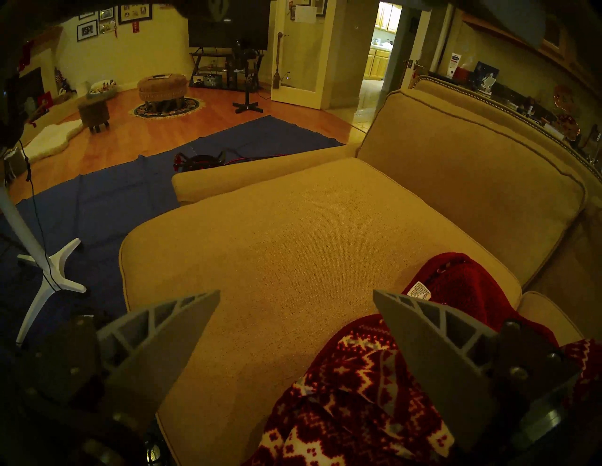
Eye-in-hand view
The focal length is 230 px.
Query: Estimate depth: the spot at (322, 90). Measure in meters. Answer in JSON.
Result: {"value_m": 3.055}
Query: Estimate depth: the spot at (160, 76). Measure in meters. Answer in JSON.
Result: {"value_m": 2.570}
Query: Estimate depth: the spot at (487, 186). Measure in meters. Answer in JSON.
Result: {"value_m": 0.483}
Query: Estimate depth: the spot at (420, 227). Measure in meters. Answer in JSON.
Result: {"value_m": 0.469}
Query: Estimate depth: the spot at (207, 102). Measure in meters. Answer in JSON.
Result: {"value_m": 3.094}
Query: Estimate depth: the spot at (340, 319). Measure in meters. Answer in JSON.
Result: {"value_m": 0.319}
